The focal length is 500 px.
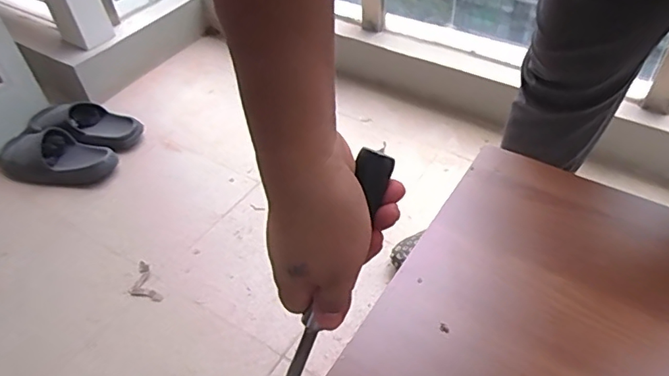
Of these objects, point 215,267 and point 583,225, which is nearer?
point 583,225

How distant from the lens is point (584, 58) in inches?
23.03

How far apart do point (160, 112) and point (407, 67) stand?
2.039ft

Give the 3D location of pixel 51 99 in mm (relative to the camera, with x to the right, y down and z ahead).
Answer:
(-673, -211, 1231)

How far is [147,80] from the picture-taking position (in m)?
1.36

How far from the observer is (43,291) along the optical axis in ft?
3.06

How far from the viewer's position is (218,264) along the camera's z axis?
0.96m

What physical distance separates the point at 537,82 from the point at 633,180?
0.55 m

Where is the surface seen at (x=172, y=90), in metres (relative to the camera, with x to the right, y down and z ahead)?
(-0.430, -0.257, 1.362)

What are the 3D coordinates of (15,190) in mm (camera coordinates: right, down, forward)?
(-676, 7, 1090)

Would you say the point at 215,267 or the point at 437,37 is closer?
the point at 215,267

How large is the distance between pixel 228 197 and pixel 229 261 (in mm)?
170

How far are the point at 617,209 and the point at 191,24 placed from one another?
127.2 cm

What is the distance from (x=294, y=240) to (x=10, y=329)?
829 mm

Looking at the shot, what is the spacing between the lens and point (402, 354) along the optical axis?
42.3 cm

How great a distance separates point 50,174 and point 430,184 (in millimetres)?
822

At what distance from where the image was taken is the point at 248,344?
0.84 m

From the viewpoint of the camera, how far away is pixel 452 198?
54.7 cm

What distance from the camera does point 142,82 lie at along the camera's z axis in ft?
4.45

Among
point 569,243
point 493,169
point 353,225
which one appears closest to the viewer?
point 353,225

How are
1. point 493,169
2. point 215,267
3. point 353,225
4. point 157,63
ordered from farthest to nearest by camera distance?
point 157,63 → point 215,267 → point 493,169 → point 353,225

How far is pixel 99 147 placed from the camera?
1139 mm

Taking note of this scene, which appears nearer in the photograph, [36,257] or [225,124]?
[36,257]
